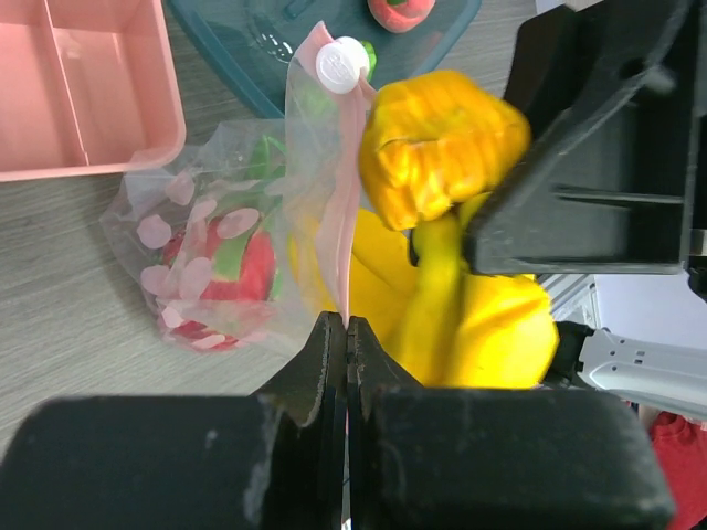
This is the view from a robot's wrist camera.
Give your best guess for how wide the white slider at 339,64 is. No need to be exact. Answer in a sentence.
Width-wise, the white slider at 339,64 comes in at 18 millimeters.
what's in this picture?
A wrist camera view of dark gripper jaws at a clear zip bag with a pink and green item inside, with a yellow object, a pink divided container, a teal tray and part of another robot gripper around it on a grey wood-look table.
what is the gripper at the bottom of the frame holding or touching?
The pink edge of a clear zip bag
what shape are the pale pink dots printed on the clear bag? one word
Oval
